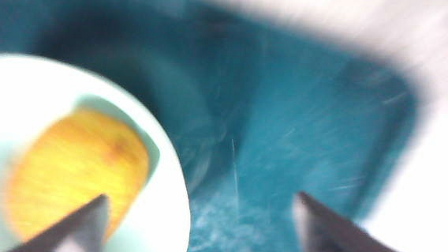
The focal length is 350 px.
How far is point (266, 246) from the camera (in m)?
0.20
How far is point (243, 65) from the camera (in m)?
0.17
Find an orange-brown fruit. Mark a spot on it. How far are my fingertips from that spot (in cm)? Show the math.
Where the fingertips would meet: at (204, 204), depth ≈ 12.3 cm
Orange-brown fruit: at (89, 156), depth ≈ 15.2 cm
Forward = object depth - fingertip depth = 15.2 - 12.3 = 2.9 cm
Right of the fingertips ≈ -4.9 cm
Down from the fingertips ≈ -1.4 cm
Total distance = √(forward² + right² + down²) = √(2.9² + (-4.9)² + (-1.4)²) = 5.9 cm
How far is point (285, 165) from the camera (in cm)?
18.6
